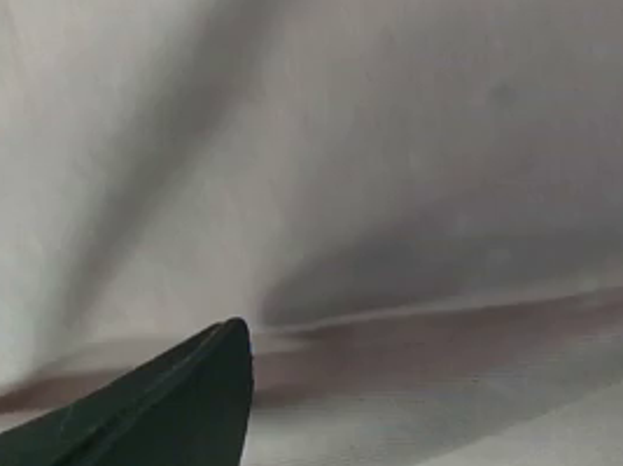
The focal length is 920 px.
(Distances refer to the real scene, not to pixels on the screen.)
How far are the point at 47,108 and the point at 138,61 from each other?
0.062ft

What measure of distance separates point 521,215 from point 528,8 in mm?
32

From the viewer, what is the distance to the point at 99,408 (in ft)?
0.365

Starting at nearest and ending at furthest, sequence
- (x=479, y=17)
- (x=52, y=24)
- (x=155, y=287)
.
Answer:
1. (x=479, y=17)
2. (x=52, y=24)
3. (x=155, y=287)

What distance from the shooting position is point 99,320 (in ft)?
0.580

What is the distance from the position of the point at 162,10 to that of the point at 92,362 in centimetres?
7.3

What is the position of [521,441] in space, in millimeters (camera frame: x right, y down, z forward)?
(38, 38, 163)

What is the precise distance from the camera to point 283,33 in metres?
0.139

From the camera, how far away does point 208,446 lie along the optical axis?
0.132 m

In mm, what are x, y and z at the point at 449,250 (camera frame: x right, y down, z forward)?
(22, 3, 146)

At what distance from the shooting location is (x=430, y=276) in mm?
150

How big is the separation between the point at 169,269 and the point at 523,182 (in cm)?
6.6

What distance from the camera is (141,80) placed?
0.147 m

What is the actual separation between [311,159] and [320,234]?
0.043ft

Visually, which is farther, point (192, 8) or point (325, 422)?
point (325, 422)

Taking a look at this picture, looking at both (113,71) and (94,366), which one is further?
(94,366)

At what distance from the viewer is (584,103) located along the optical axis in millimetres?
127

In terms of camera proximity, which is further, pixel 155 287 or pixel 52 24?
pixel 155 287

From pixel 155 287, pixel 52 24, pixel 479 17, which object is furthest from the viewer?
pixel 155 287

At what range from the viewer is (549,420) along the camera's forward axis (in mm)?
158

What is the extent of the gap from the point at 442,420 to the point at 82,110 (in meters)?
0.079

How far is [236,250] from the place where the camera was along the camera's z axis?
0.526 ft

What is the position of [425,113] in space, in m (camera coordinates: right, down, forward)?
(0.017, -0.018, 0.137)
